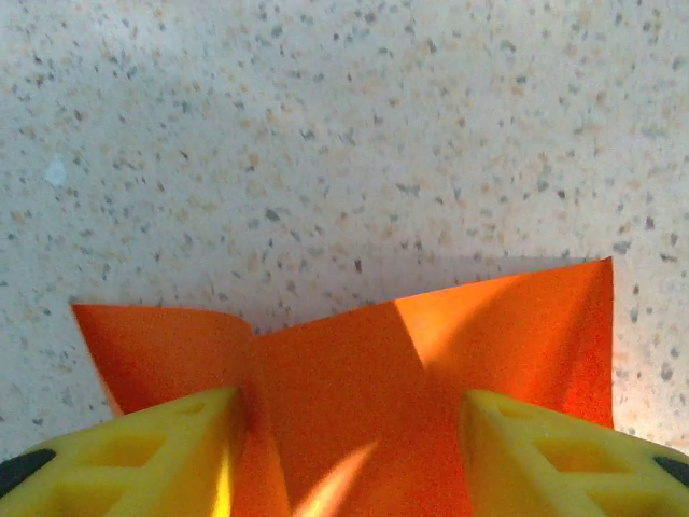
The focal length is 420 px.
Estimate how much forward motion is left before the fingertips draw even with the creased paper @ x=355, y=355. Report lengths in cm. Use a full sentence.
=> Looking down the gripper's axis, the fingertips are behind the creased paper @ x=355, y=355 by 1.4 cm.
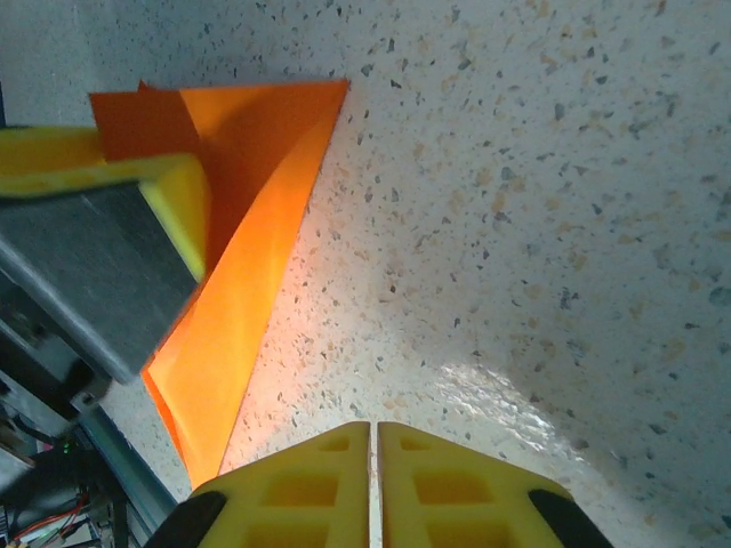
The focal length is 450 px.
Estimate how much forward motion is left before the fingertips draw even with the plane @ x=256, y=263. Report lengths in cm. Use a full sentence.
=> Looking down the gripper's axis, the fingertips are behind the plane @ x=256, y=263 by 8.1 cm.
